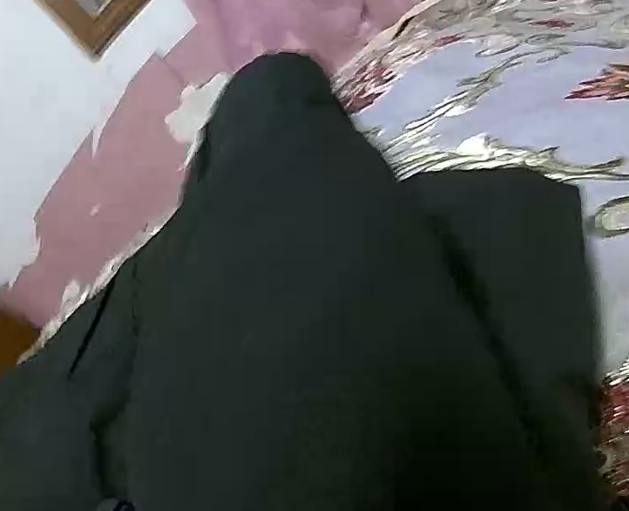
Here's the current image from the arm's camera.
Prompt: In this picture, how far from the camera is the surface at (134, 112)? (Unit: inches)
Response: 49.8in

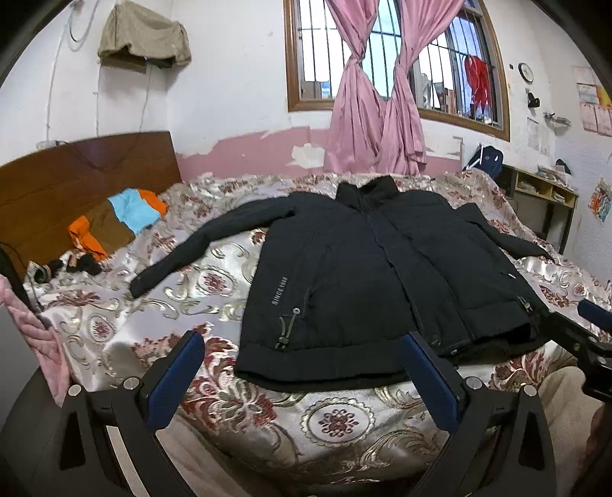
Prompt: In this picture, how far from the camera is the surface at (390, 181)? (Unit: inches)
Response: 27.4in

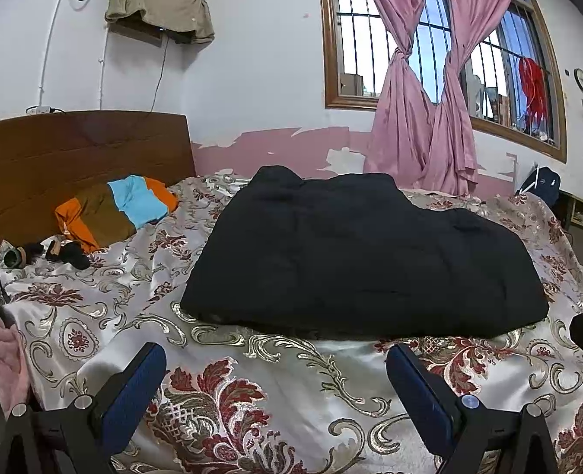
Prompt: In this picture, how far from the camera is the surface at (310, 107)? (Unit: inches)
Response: 56.4in

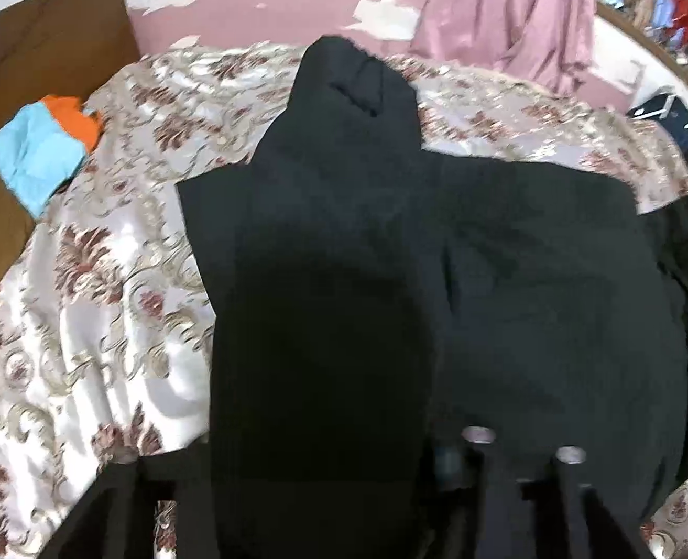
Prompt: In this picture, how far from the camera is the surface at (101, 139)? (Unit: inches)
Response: 20.3in

